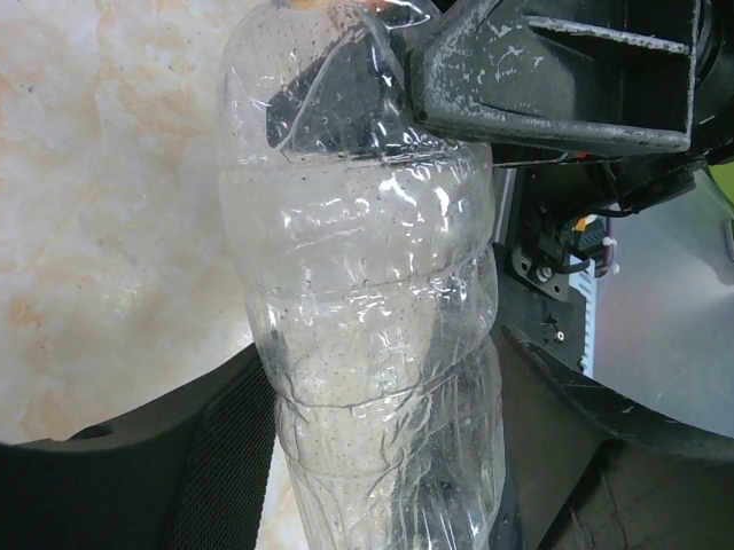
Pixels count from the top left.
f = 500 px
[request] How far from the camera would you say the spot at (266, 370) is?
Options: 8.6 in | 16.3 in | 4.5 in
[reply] 4.5 in
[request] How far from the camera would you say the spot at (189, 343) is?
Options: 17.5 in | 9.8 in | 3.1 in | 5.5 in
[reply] 9.8 in
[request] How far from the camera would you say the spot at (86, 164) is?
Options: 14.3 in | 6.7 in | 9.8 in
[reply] 9.8 in
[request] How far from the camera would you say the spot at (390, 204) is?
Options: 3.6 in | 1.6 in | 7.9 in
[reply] 3.6 in
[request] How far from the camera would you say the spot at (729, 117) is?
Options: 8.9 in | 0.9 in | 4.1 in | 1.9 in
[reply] 8.9 in
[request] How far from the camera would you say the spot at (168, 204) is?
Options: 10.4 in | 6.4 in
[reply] 10.4 in
